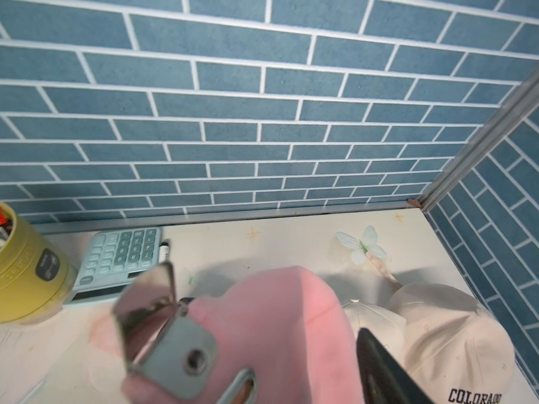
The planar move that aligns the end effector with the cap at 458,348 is 27.7 centimetres to the right and 24.9 centimetres down.
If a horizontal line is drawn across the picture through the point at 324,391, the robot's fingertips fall above it.
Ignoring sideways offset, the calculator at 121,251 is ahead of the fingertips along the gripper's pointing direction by 27.7 centimetres.
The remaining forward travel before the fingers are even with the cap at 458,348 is 16.4 centimetres.
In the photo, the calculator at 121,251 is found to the left of the gripper.
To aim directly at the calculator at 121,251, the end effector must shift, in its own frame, down.
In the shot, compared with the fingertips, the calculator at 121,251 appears higher.
